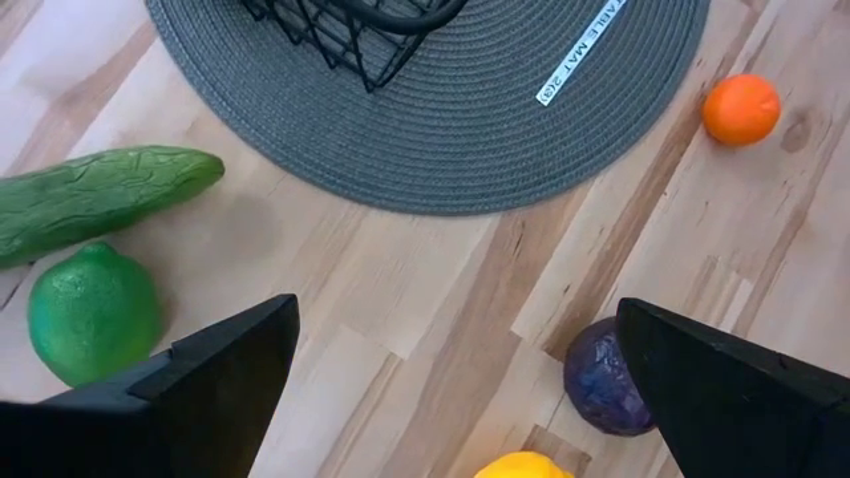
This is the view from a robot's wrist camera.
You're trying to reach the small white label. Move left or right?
right
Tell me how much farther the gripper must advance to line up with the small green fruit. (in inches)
3.0 inches
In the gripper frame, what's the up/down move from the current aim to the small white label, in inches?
2.1 inches up
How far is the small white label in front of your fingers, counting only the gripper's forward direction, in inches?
7.6 inches
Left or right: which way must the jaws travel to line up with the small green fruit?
left
